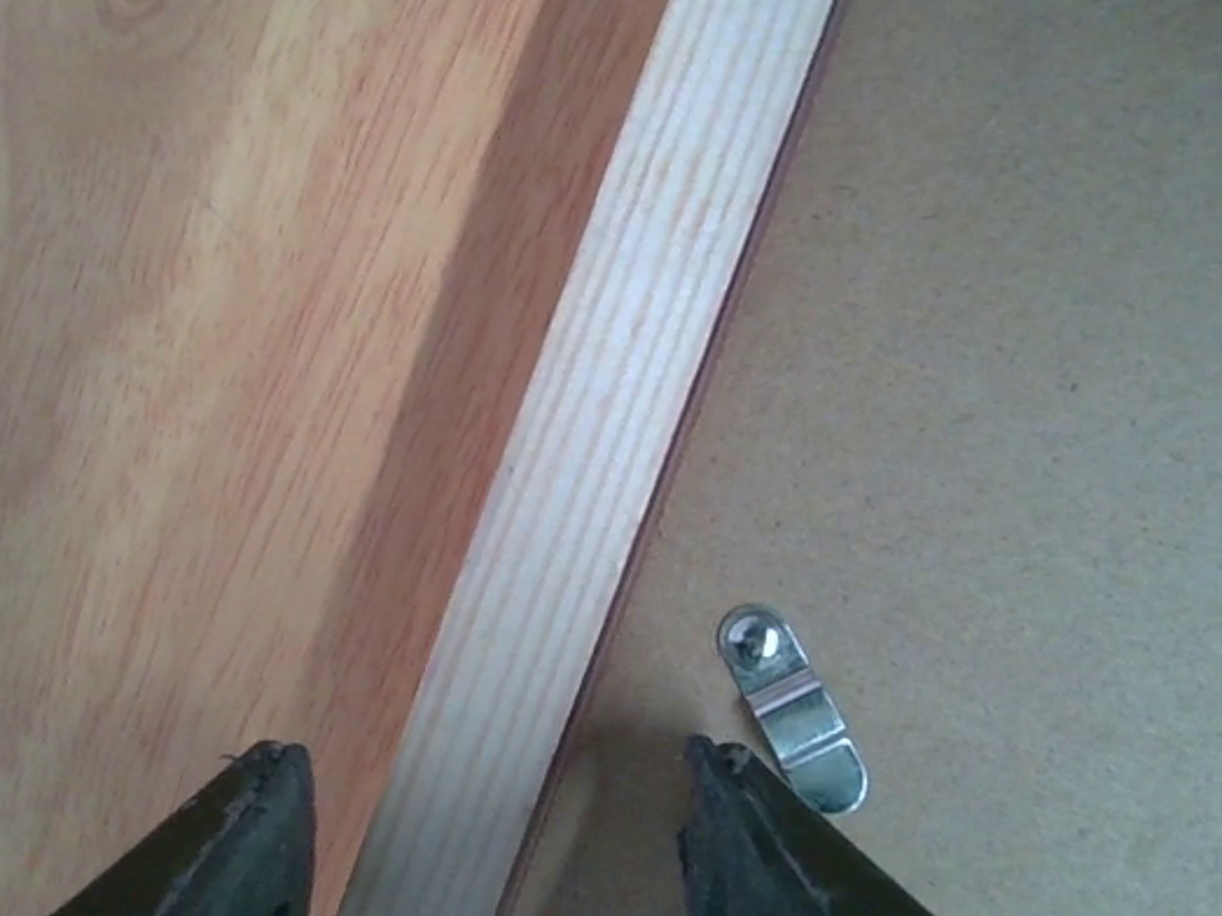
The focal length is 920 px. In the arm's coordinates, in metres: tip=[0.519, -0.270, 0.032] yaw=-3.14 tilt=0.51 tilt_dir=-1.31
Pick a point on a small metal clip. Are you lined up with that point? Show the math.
Small metal clip: pixel (804, 727)
Where the gripper would land: (498, 793)
Error right in the picture ≈ 0.032 m
Error up in the picture ≈ 0.006 m
Picture right, in the arm's axes = (cos(yaw), sin(yaw)) = (cos(-3.14), sin(-3.14)) = (-1.000, -0.002)
Picture up, in the arm's axes = (-sin(yaw), cos(yaw)) = (0.002, -1.000)
Move = error right × picture right + error up × picture up = 0.032 × (-1.000, -0.002) + 0.006 × (0.002, -1.000) = (-0.032, -0.006) m
New position = tip + move = (0.519, -0.270) + (-0.032, -0.006) = (0.487, -0.276) m
Length of the move = √((-0.032)² + (-0.006)²) = 0.033 m
Lined up (within 0.02 m)? 0.033 ≥ 0.02, so no
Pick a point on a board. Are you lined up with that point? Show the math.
Board: pixel (164, 241)
Where the gripper would land: (498, 793)
Error right in the picture ≈ -0.047 m
Error up in the picture ≈ 0.063 m
Picture right, in the arm's axes = (cos(yaw), sin(yaw)) = (cos(-3.14), sin(-3.14)) = (-1.000, -0.002)
Picture up, in the arm's axes = (-sin(yaw), cos(yaw)) = (0.002, -1.000)
Move = error right × picture right + error up × picture up = -0.047 × (-1.000, -0.002) + 0.063 × (0.002, -1.000) = (0.047, -0.063) m
New position = tip + move = (0.519, -0.270) + (0.047, -0.063) = (0.566, -0.333) m
Length of the move = √(0.047² + (-0.063)²) = 0.079 m
Lined up (within 0.02 m)? 0.079 ≥ 0.02, so no
